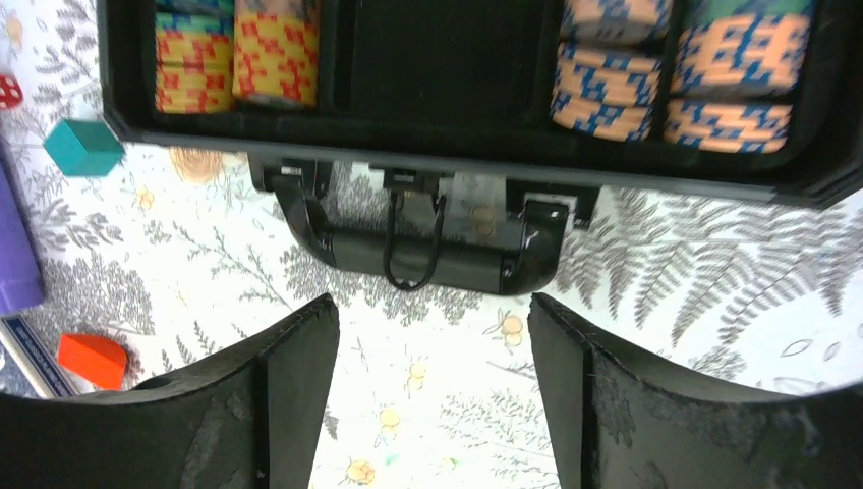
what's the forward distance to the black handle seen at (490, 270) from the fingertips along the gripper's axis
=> around 4.3 cm
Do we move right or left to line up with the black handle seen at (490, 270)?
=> right
